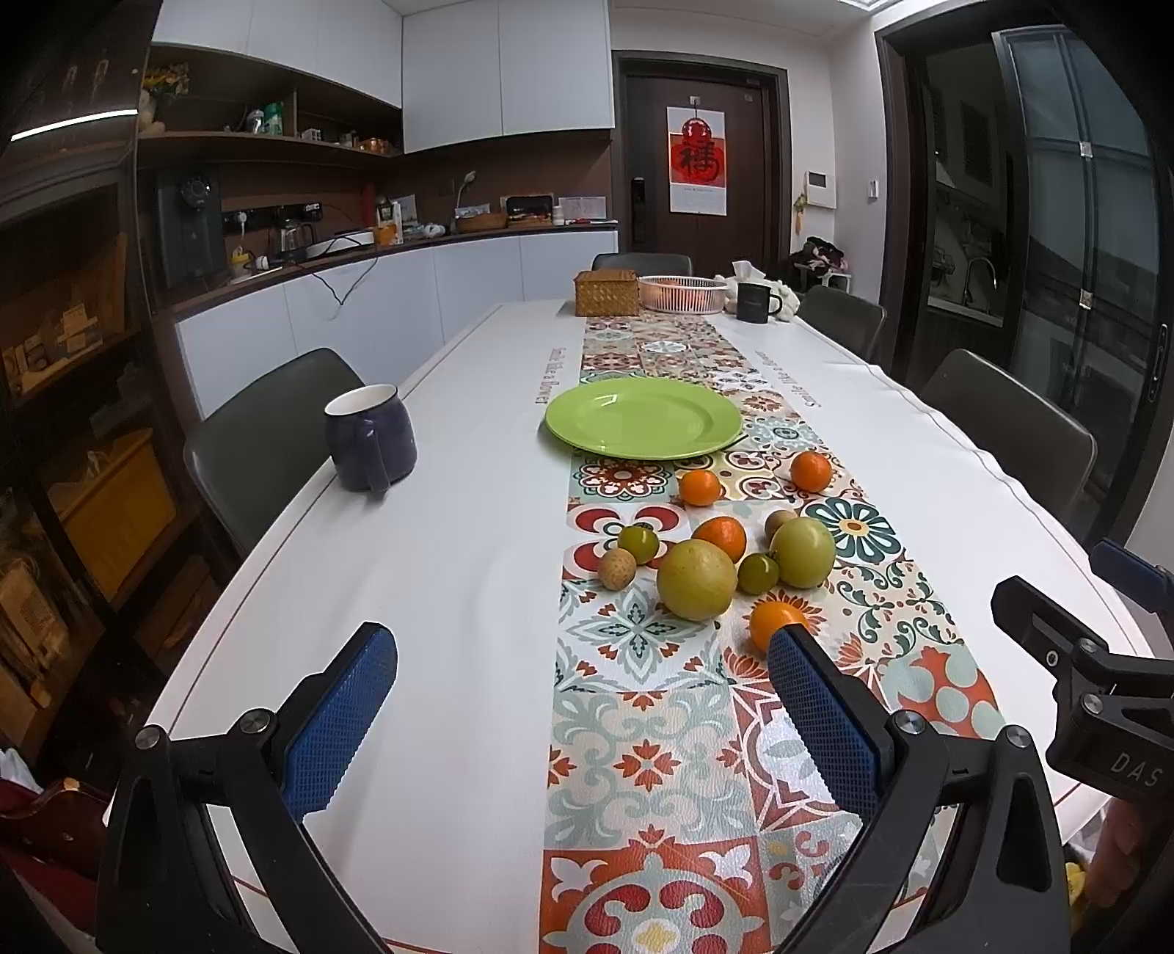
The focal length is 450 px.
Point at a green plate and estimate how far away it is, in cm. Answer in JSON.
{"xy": [633, 419], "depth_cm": 51.2}
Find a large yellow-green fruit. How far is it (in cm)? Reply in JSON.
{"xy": [695, 577], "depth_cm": 24.9}
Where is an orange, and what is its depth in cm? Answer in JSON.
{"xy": [698, 488], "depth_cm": 35.9}
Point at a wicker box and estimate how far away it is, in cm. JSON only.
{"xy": [605, 293], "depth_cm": 101.1}
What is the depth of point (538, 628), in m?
0.272
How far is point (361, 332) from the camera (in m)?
1.307
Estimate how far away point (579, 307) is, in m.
1.034
